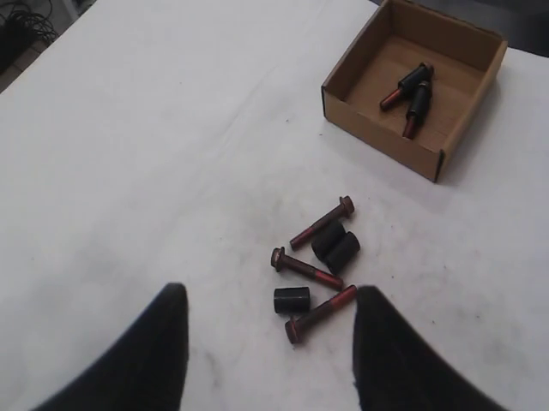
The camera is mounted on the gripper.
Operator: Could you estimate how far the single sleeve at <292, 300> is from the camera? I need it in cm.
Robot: Approx. 37.4 centimeters
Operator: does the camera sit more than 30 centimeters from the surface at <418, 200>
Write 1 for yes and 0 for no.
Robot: 1
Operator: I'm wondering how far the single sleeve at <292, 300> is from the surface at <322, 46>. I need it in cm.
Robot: Approx. 31.0 centimeters
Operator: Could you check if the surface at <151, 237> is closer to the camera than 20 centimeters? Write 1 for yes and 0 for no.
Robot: 0
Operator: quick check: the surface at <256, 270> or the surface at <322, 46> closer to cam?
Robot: The surface at <256, 270>
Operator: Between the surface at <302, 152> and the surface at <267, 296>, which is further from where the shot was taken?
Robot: The surface at <302, 152>
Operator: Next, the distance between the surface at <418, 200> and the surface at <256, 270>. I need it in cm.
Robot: Approx. 16.2 centimeters
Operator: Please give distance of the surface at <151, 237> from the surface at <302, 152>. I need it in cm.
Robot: Approx. 17.4 centimeters
